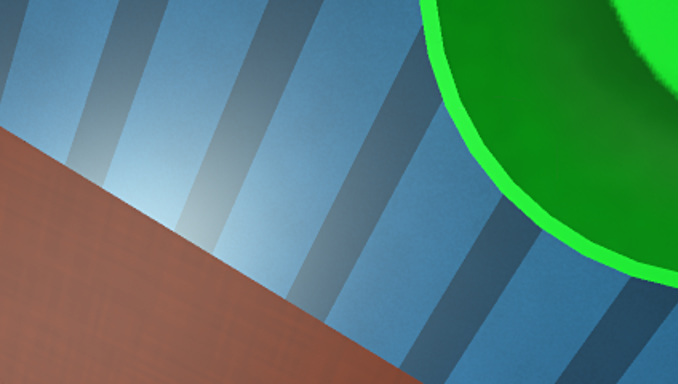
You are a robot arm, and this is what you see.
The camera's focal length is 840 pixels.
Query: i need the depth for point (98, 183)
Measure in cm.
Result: The depth is 22.4 centimetres.
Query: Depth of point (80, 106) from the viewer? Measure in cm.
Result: Looks like 21.9 centimetres.
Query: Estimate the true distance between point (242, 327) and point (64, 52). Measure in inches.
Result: Estimated: 3.2 inches.
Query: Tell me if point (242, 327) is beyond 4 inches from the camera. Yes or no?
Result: yes
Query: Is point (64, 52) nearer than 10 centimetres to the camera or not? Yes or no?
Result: no
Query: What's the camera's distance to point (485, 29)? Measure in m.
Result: Roughly 0.159 metres from the viewpoint.
